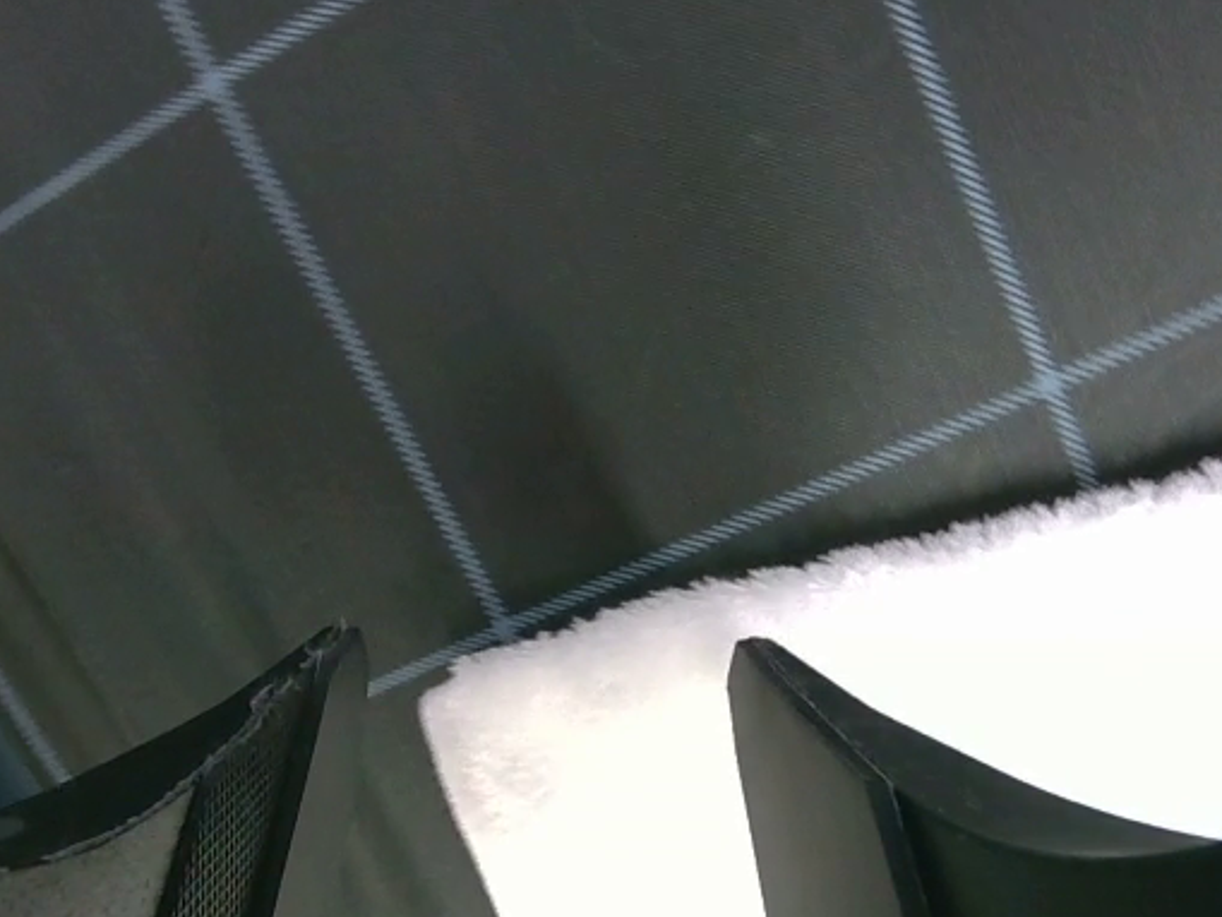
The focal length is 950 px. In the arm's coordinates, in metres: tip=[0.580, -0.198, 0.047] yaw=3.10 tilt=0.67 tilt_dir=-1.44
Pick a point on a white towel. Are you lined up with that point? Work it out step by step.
White towel: at (1124, 646)
Spot straight below the gripper: (568, 604)
Error right in the picture ≈ 0.099 m
Error up in the picture ≈ -0.004 m
Picture right, in the arm's axes = (cos(yaw), sin(yaw)) = (cos(3.10), sin(3.10)) = (-0.999, 0.042)
Picture up, in the arm's axes = (-sin(yaw), cos(yaw)) = (-0.042, -0.999)
Move = error right × picture right + error up × picture up = 0.099 × (-0.999, 0.042) + (-0.004) × (-0.042, -0.999) = (-0.099, 0.008) m
Target = tip + move = (0.580, -0.198) + (-0.099, 0.008) = (0.481, -0.190) m
Length of the move = √((-0.099)² + 0.008²) = 0.099 m
Lined up (within 0.02 m)? 0.099 ≥ 0.02, so no
